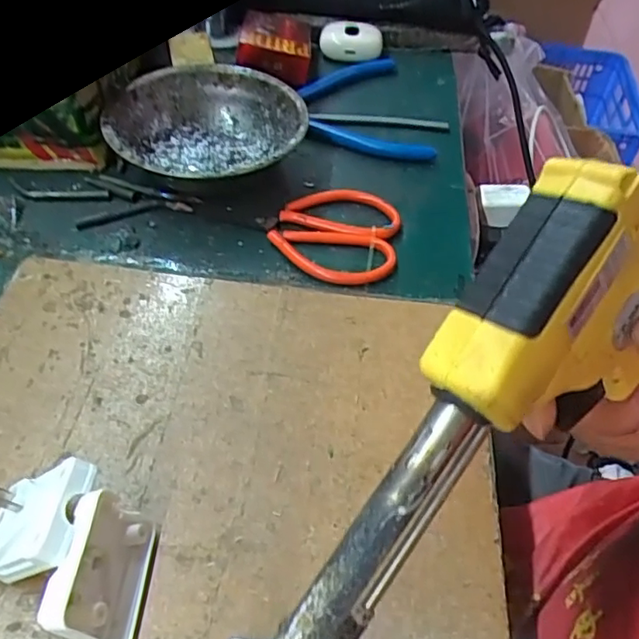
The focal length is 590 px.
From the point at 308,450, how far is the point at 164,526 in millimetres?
70

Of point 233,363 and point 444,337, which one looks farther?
point 233,363

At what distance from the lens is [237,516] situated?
251 mm

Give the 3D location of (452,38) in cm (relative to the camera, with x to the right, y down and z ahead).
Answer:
(11.7, -24.7, 52.2)

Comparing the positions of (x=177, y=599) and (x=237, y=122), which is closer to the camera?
(x=177, y=599)

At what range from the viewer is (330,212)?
384 mm

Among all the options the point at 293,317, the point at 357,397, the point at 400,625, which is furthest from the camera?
the point at 293,317

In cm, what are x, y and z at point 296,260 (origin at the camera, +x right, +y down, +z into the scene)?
(-1.3, -3.5, 34.8)

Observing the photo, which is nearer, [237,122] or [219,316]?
[219,316]

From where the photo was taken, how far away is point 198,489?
0.845 feet

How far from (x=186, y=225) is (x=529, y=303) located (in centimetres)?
25.9

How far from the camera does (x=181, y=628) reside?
22.3 cm

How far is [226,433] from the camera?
0.276m

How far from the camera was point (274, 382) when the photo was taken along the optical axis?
0.296 meters

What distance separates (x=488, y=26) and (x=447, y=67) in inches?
1.83

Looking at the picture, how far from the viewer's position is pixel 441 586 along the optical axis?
0.237 metres

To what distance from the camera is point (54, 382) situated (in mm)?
287

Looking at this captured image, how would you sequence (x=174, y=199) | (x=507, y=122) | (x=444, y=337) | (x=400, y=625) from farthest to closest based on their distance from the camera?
1. (x=507, y=122)
2. (x=174, y=199)
3. (x=400, y=625)
4. (x=444, y=337)

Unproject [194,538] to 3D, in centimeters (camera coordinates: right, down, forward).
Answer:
(-5.2, 9.0, 24.4)

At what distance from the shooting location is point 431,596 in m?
0.234

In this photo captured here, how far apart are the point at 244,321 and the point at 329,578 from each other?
0.580 feet

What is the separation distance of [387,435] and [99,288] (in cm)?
17.6

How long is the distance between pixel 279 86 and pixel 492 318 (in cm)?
30.1
